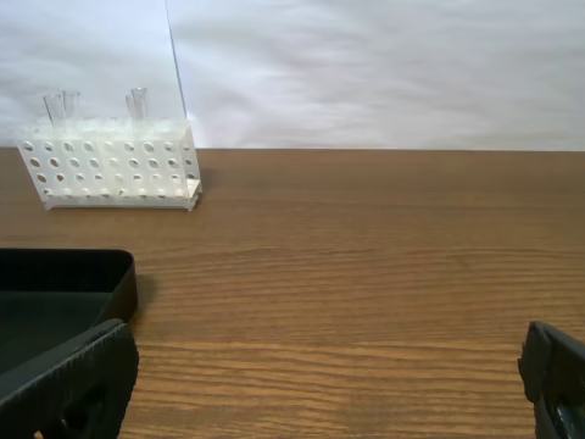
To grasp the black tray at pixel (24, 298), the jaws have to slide left.
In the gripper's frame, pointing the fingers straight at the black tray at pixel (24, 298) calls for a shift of 0.267 m left and 0.147 m down.
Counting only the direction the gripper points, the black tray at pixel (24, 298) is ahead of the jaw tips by 0.194 m.
